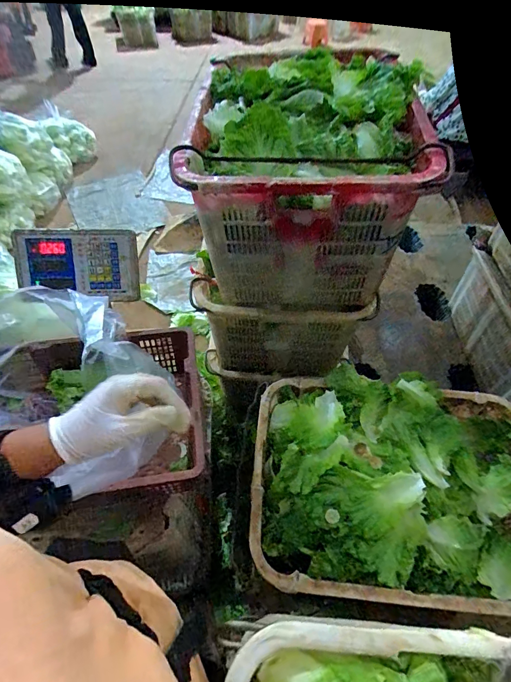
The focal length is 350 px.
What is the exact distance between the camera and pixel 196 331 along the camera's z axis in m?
1.69

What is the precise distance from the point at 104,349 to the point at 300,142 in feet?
1.77

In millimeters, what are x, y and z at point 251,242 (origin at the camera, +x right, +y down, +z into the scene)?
(-8, -207, 742)

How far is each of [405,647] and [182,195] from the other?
2.38 m

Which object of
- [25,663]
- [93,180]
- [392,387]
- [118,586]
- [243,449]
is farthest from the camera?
[93,180]

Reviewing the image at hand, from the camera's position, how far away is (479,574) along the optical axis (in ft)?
2.57

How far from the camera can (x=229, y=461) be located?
126.9cm

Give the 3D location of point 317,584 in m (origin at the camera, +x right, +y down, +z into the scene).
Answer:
(0.121, 0.475, 0.688)

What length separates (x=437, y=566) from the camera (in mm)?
767

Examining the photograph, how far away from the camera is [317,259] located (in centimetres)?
75.6

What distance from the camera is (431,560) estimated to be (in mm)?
775

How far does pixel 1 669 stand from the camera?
0.17m

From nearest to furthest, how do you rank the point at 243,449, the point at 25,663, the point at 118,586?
the point at 25,663, the point at 118,586, the point at 243,449

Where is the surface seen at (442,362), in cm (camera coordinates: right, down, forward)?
(74.4, 8.6, 140.4)

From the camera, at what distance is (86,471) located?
1.649ft

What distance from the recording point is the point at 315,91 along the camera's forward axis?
739mm

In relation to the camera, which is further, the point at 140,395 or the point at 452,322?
the point at 452,322

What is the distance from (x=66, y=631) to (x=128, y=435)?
14.5 centimetres

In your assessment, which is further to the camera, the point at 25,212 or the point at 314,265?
the point at 25,212

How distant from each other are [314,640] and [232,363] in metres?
0.81

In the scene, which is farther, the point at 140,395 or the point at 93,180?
the point at 93,180

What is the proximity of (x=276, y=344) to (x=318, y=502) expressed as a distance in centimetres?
42.9

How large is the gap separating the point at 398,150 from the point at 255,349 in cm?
61.1
